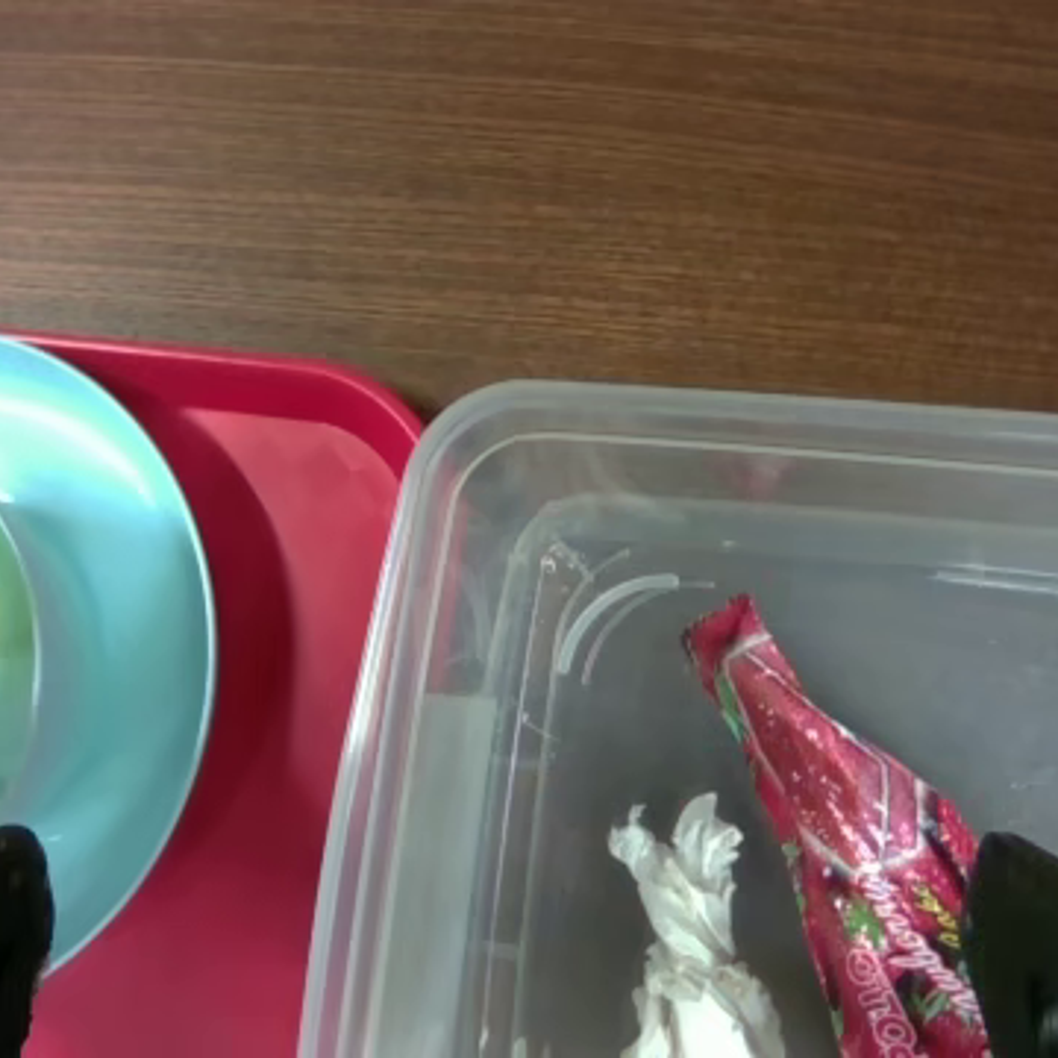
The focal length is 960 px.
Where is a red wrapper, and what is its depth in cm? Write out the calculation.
Position in the image: (877, 839)
Opposite edges: (785, 856), (941, 796)
Apparent span = sqrt((941 - 785)**2 + (856 - 796)**2) = 167 px
Actual span ~ 3.8 cm
Distance = focal length * actual span / apparent span = 960 * 3.8 / 167 = 21.8 cm
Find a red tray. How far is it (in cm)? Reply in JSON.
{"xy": [283, 430], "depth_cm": 26.6}
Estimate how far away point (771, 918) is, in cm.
22.6
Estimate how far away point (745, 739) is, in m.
0.23
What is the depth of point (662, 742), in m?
0.24
